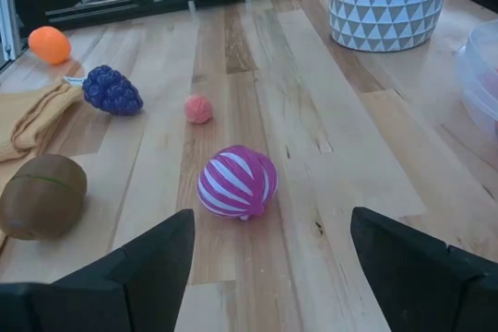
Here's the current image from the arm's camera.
In my own camera frame, to point at the white patterned pot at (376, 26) I have to go up.
The lateral move that lines the hand up with the smooth brown kiwi is 0.150 m to the left.
Moving straight along its axis, the tool tip reaches the level of the white patterned pot after 0.271 m.
To be level with the smooth brown kiwi, the gripper must still advance 0.085 m.
Depth-wise, along the approach, the pink-and-white striped ball lies in front of the fingers by 0.074 m.
